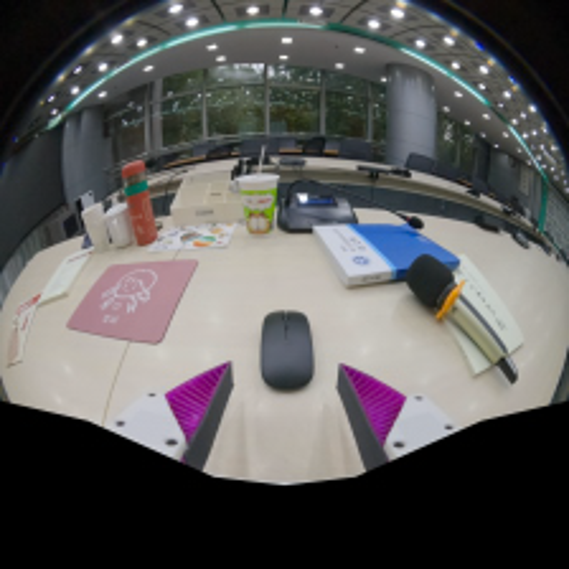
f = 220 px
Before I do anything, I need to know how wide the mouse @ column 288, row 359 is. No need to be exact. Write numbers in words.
five centimetres
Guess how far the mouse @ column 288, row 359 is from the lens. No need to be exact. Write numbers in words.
twenty-two centimetres
